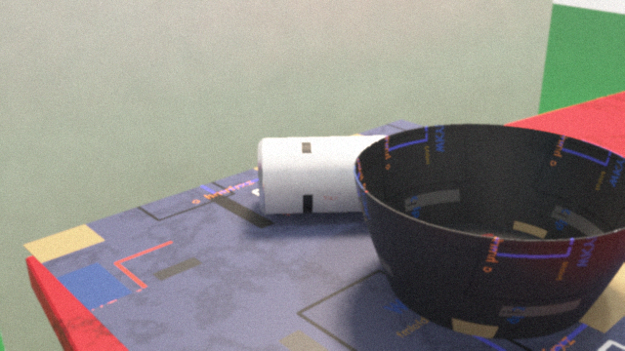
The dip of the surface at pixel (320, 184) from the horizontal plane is 81 degrees.
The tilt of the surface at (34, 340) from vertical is 0 degrees.
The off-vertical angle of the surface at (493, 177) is 18 degrees.
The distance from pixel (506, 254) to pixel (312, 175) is 21.4 centimeters.
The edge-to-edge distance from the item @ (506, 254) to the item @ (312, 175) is 1.6 centimeters.
